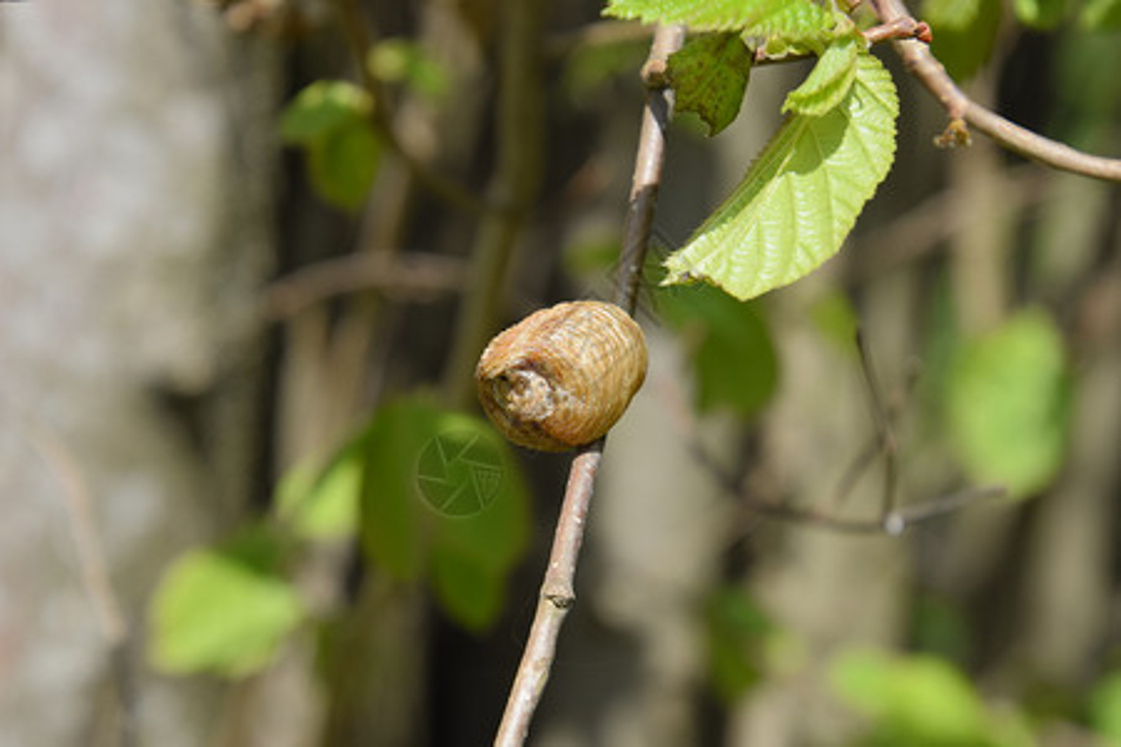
Question: Give the depth of the green leaf at (798, 195) relative to the camera. [inches] Number only.
Answer: 10.7

Question: How much distance separates the camera from point (947, 28)? [inches] Number only.
Answer: 13.6

Question: Please report the distance between the lens and the snail-like brown shell. [inches] Number only.
Answer: 10.4

Question: I want to know how far point (780, 265) is from the camera. [inches] Number only.
Answer: 10.5

Question: Distance of point (780, 247) from the lens? [inches] Number only.
Answer: 10.6

Question: Let me know the depth of point (586, 432). [inches] Number only.
Answer: 10.5

